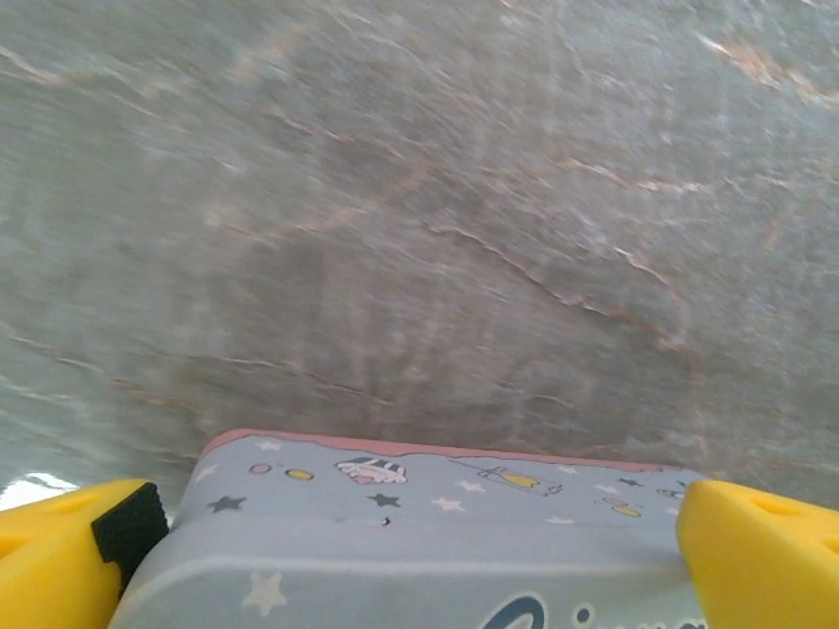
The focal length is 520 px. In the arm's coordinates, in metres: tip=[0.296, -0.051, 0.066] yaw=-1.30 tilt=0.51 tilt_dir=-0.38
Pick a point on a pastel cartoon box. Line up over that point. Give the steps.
Pastel cartoon box: pixel (302, 531)
Going straight down, the gripper lands at: (419, 506)
Offset right in the picture: about -0.022 m
Offset up in the picture: about 0.003 m
Picture right, in the arm's axes = (cos(yaw), sin(yaw)) = (cos(-1.30), sin(-1.30)) = (0.267, -0.964)
Picture up, in the arm's axes = (-sin(yaw), cos(yaw)) = (0.964, 0.267)
Move = offset right * picture right + offset up * picture up = -0.022 * (0.267, -0.964) + 0.003 * (0.964, 0.267) = (-0.003, 0.022) m
Target = tip + move = (0.296, -0.051) + (-0.003, 0.022) = (0.293, -0.029) m
Distance to move = sqrt((-0.003)^2 + 0.022^2) = 0.022 m
Lined up before the move (within 0.02 m)? 0.022 >= 0.02, so no
